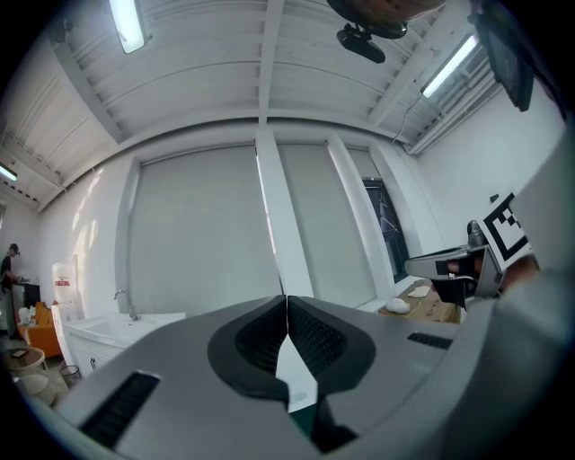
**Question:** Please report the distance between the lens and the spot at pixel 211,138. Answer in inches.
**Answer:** About 51.6 in.

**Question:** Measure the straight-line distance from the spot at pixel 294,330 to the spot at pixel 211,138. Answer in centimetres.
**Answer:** The distance is about 190.3 cm.

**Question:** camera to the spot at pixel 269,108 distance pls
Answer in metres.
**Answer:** Roughly 1.279 m from the viewpoint.

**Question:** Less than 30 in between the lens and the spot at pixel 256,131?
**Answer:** no

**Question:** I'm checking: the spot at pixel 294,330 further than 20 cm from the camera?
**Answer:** no

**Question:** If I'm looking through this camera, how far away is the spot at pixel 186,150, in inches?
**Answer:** The depth is 51.6 in.

